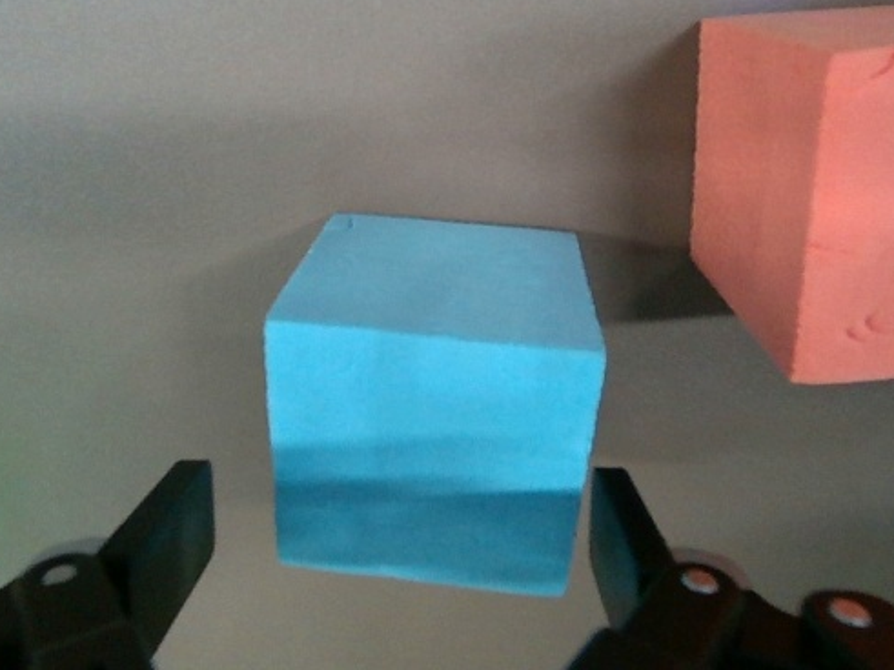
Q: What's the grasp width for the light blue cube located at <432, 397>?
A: about 6 centimeters
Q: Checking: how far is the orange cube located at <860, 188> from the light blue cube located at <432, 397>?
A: about 8 centimeters
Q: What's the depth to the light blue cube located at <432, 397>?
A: about 13 centimeters
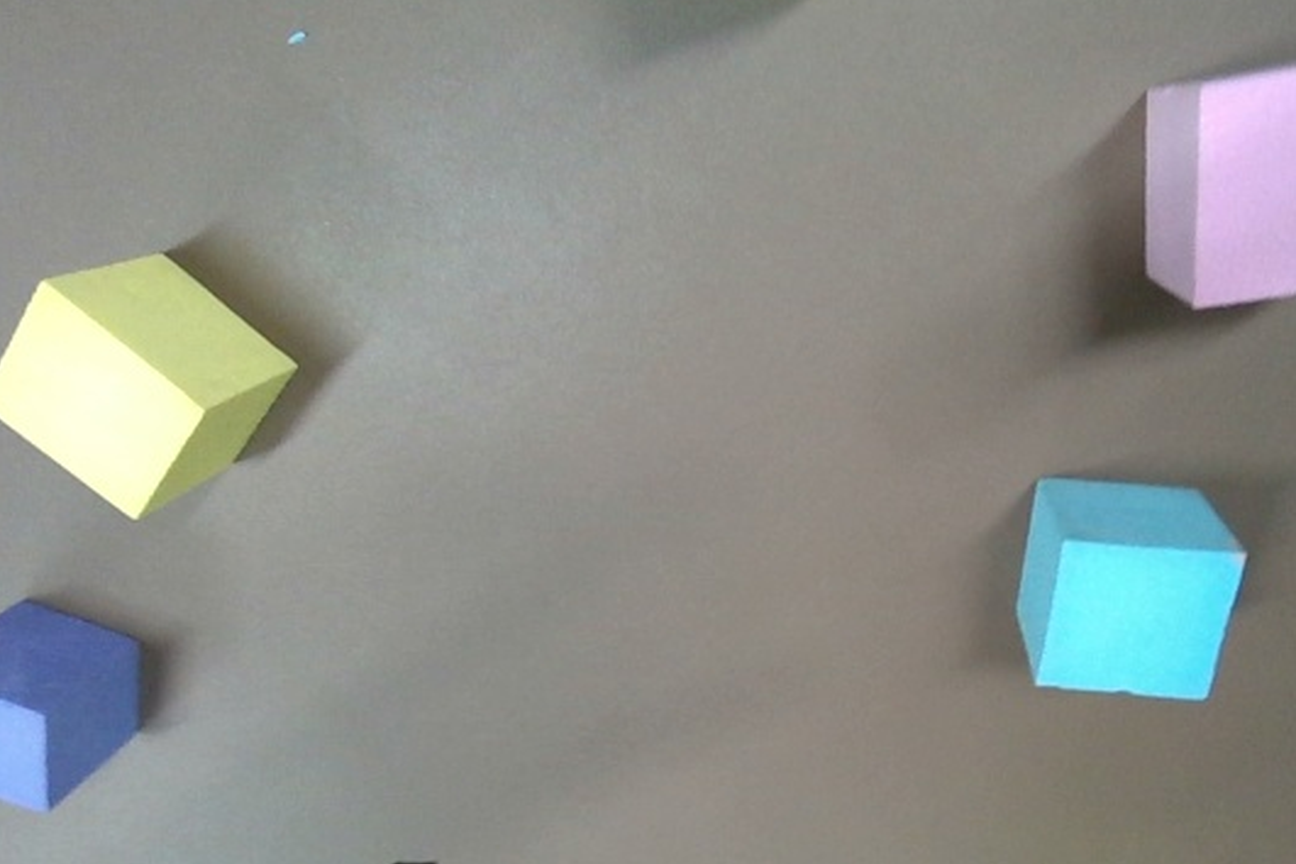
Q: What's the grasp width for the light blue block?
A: about 8 centimeters
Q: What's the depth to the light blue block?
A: about 32 centimeters
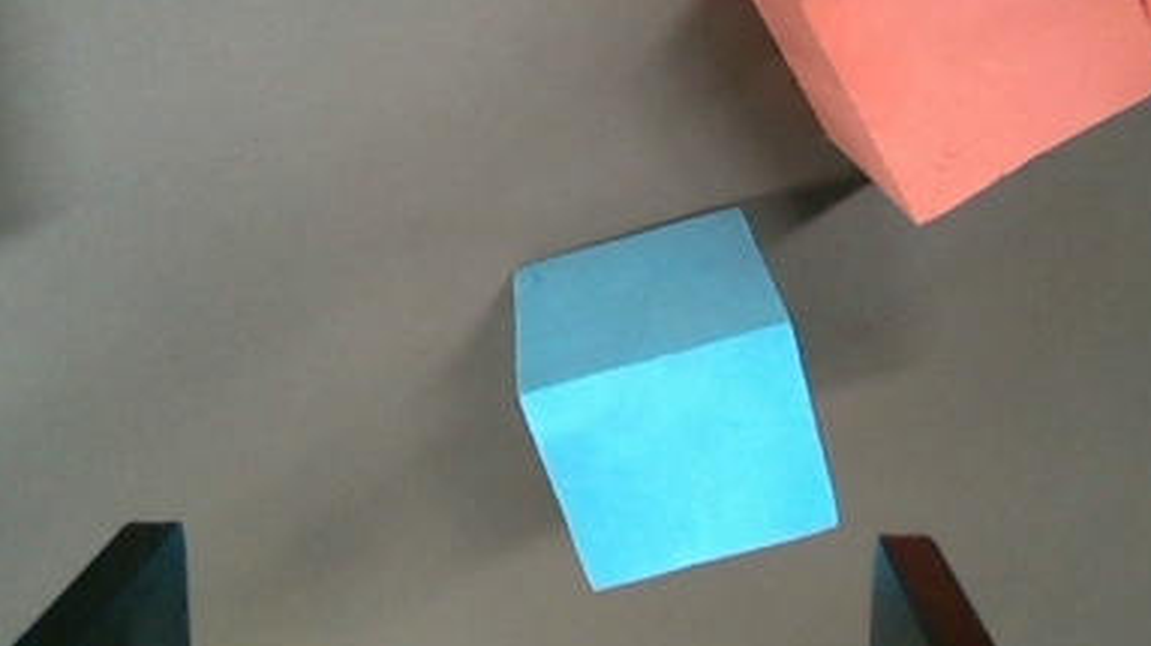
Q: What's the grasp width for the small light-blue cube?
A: about 6 centimeters
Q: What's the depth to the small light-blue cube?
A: about 25 centimeters
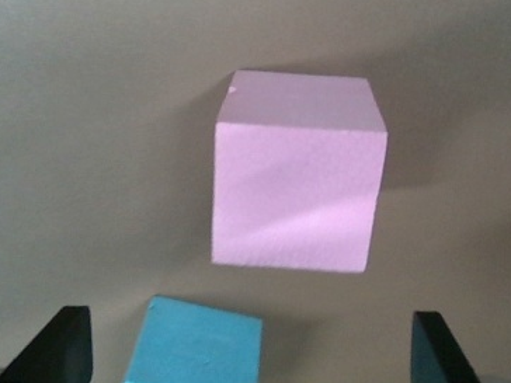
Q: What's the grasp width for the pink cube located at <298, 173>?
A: about 6 centimeters
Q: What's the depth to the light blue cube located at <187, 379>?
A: about 25 centimeters
